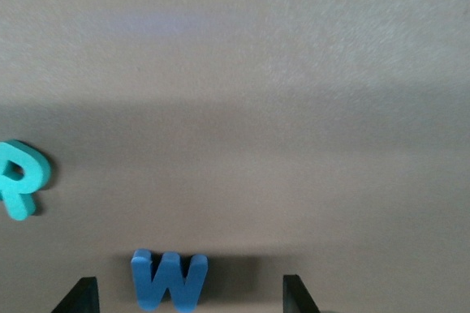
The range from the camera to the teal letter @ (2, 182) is 0.145 m.
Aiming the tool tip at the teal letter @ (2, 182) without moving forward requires 0.087 m left and 0.054 m up.
